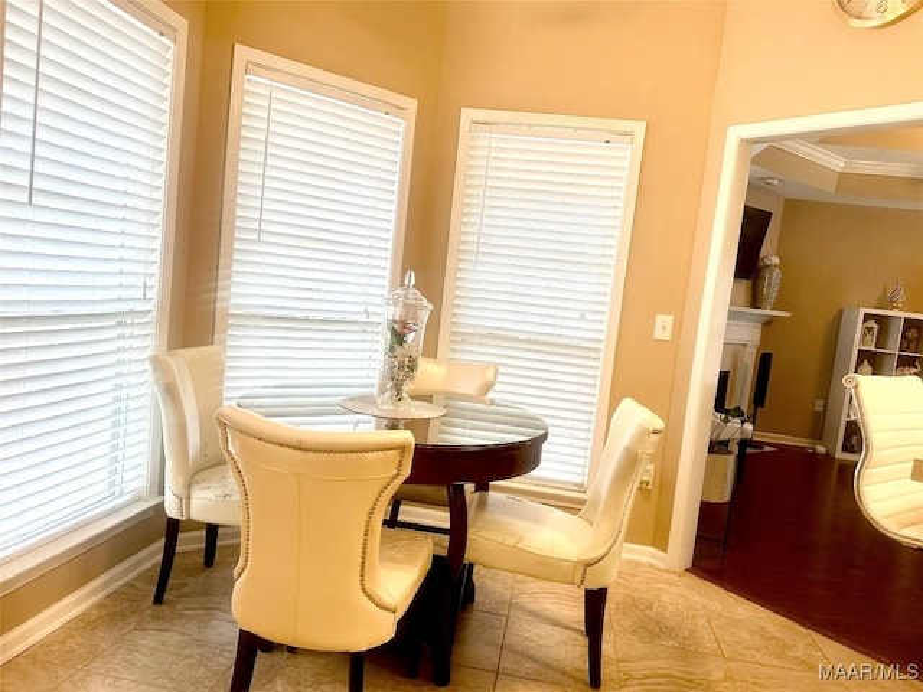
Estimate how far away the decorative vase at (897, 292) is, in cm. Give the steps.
Endpoints: (897, 278), (897, 310)
Real size ≈ 31.3 cm
Size in the image = 310 - 278 = 32 px
Focal length ≈ 630 px
Depth = focal length × real size / size in the image = 630 × 31.3 / 32 = 616.2 cm
